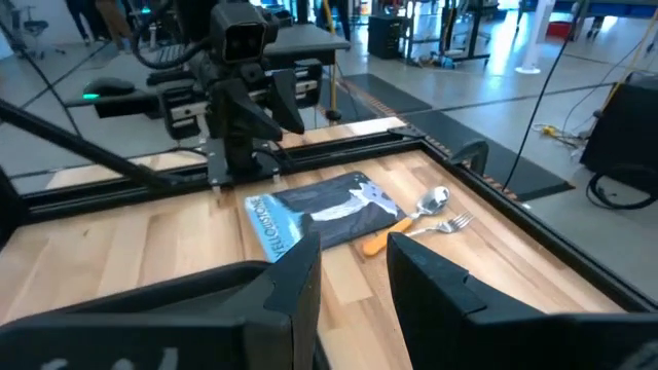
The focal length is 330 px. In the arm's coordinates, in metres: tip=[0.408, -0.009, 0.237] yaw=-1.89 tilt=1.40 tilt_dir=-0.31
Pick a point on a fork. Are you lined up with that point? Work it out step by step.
Fork: at (452, 223)
Going straight down, the gripper lands: below the image
Offset right in the image ≈ 0.166 m
Offset up in the image ≈ 0.307 m
Image right, in the arm's axes = (cos(yaw), sin(yaw)) = (cos(-1.89), sin(-1.89)) = (-0.314, -0.949)
Image up, in the arm's axes = (-sin(yaw), cos(yaw)) = (0.949, -0.314)
Move = offset right × image right + offset up × image up = 0.166 × (-0.314, -0.949) + 0.307 × (0.949, -0.314) = (0.239, -0.254) m
Target = tip + move = (0.408, -0.009) + (0.239, -0.254) = (0.647, -0.263) m
Distance to move = √(0.239² + (-0.254)²) = 0.349 m
Lined up (within 0.02 m)? 0.349 ≥ 0.02, so no
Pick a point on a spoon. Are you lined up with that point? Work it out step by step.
Spoon: at (432, 198)
Going straight down, the gripper lands: below the image
Offset right in the image ≈ 0.144 m
Offset up in the image ≈ 0.348 m
Image right, in the arm's axes = (cos(yaw), sin(yaw)) = (cos(-1.89), sin(-1.89)) = (-0.314, -0.949)
Image up, in the arm's axes = (-sin(yaw), cos(yaw)) = (0.949, -0.314)
Move = offset right × image right + offset up × image up = 0.144 × (-0.314, -0.949) + 0.348 × (0.949, -0.314) = (0.285, -0.246) m
Target = tip + move = (0.408, -0.009) + (0.285, -0.246) = (0.693, -0.255) m
Distance to move = √(0.285² + (-0.246)²) = 0.376 m
Lined up (within 0.02 m)? 0.376 ≥ 0.02, so no
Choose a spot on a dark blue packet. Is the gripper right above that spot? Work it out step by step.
Dark blue packet: at (320, 217)
Going straight down, the gripper lands: below the image
Offset right in the image ≈ -0.028 m
Offset up in the image ≈ 0.325 m
Image right, in the arm's axes = (cos(yaw), sin(yaw)) = (cos(-1.89), sin(-1.89)) = (-0.314, -0.949)
Image up, in the arm's axes = (-sin(yaw), cos(yaw)) = (0.949, -0.314)
Move = offset right × image right + offset up × image up = -0.028 × (-0.314, -0.949) + 0.325 × (0.949, -0.314) = (0.317, -0.075) m
Target = tip + move = (0.408, -0.009) + (0.317, -0.075) = (0.725, -0.084) m
Distance to move = √(0.317² + (-0.075)²) = 0.326 m
Lined up (within 0.02 m)? 0.326 ≥ 0.02, so no
